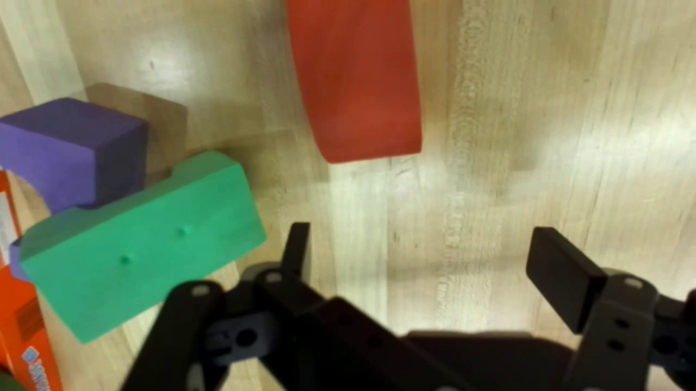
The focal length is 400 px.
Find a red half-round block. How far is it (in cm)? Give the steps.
Pixel: (351, 34)
Edge pixels: (299, 83), (416, 69)
Size in the image = sqrt((416 - 299)**2 + (83 - 69)**2) = 118 px
True size ~ 3.7 cm
Depth = focal length * true size / size in the image = 400 * 3.7 / 118 = 12.5 cm
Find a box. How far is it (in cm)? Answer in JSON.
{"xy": [28, 360], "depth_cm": 23.5}
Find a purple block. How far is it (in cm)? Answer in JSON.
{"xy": [73, 144], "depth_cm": 14.4}
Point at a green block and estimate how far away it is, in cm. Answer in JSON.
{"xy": [107, 256], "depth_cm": 13.1}
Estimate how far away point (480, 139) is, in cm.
16.9
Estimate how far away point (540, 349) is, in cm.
9.0
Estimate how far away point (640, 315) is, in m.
0.093
